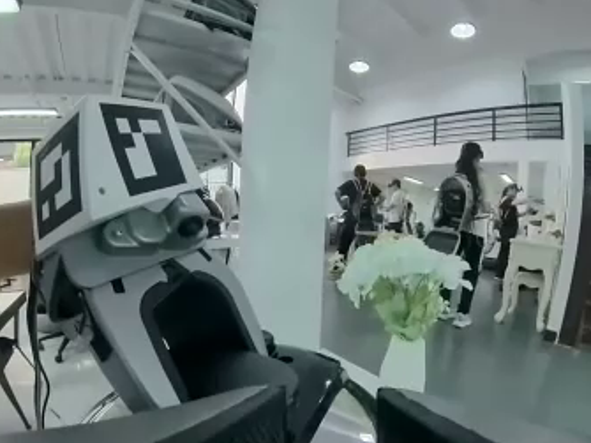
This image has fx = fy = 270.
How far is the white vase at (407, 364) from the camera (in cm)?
39.0
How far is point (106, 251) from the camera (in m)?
0.12
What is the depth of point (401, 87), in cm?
666.5
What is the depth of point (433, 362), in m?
1.75
